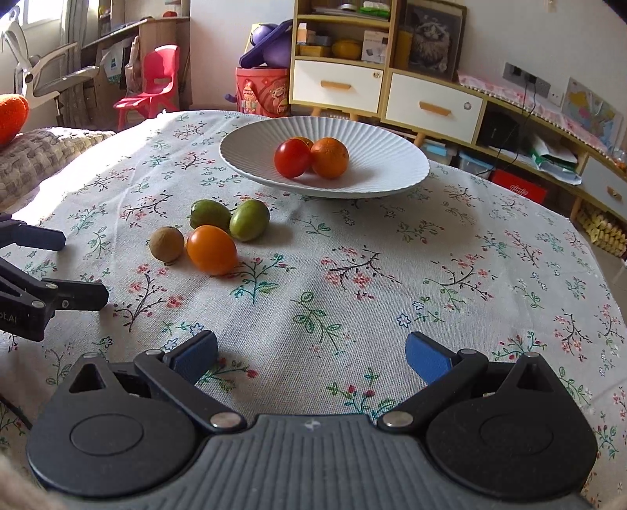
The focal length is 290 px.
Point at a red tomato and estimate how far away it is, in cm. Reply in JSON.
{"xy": [292, 157], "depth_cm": 25.4}
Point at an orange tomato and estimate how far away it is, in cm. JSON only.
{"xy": [212, 249], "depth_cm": 17.7}
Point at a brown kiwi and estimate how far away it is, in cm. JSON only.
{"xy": [167, 243], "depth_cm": 18.5}
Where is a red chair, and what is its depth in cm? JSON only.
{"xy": [150, 84], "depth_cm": 115.6}
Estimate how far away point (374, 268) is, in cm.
20.3
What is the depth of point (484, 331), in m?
0.170
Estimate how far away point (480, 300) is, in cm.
19.1
